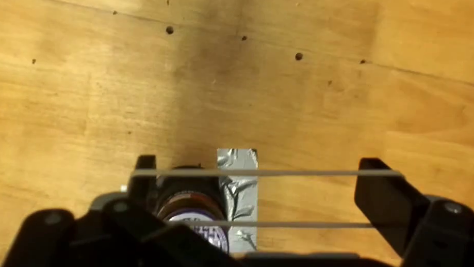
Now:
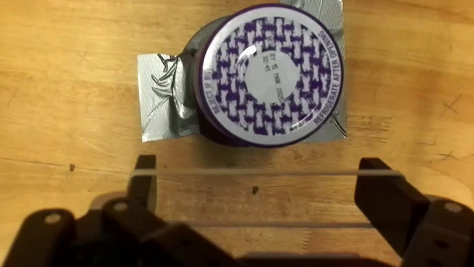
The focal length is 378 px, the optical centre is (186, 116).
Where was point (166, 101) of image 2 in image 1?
hidden
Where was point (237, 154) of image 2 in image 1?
hidden
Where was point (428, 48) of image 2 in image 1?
[310, 197]
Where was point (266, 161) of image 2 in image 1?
hidden
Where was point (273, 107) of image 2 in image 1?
hidden
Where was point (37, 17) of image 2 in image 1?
[55, 155]
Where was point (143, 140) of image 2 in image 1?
hidden
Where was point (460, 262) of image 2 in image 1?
on the gripper
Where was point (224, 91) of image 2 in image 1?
hidden
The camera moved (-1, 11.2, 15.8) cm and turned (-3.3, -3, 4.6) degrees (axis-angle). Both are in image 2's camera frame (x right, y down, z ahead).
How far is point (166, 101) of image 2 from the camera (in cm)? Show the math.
Same point in image 1: hidden, so can't triangulate
Depth by eye ≈ 30.6 cm
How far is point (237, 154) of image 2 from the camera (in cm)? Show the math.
Same point in image 1: hidden, so can't triangulate
Depth by eye ≈ 31.0 cm
